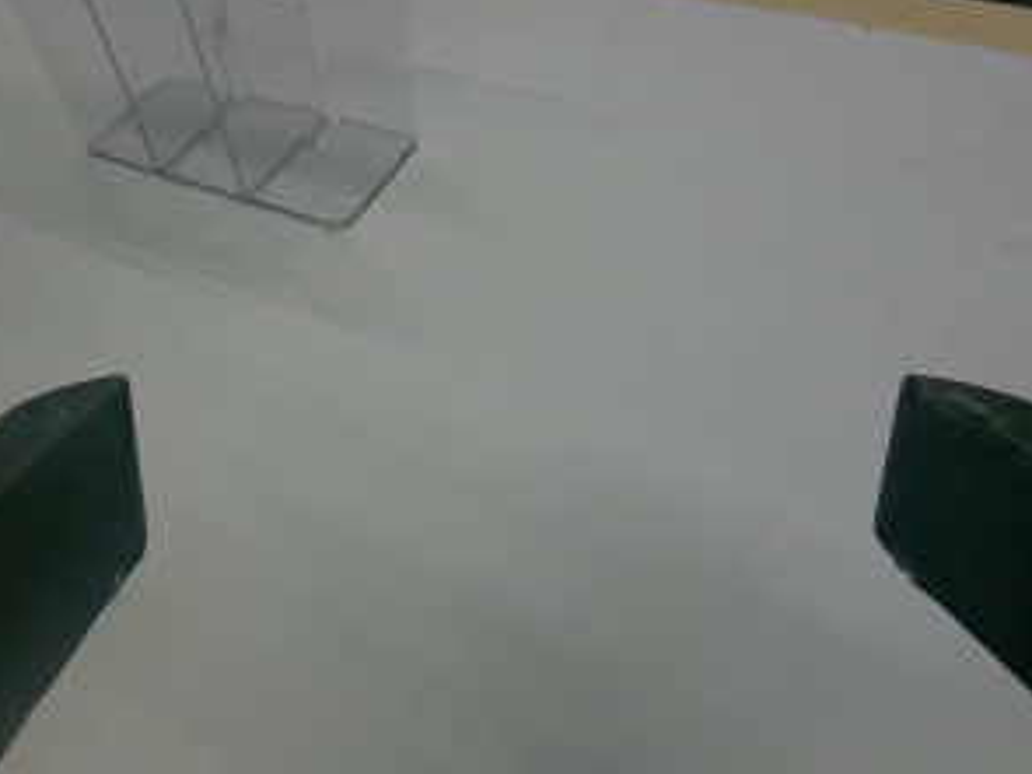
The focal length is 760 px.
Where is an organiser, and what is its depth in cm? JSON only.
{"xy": [218, 40], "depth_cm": 22.4}
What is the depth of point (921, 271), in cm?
23.9
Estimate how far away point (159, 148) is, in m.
0.282
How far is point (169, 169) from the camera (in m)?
0.289
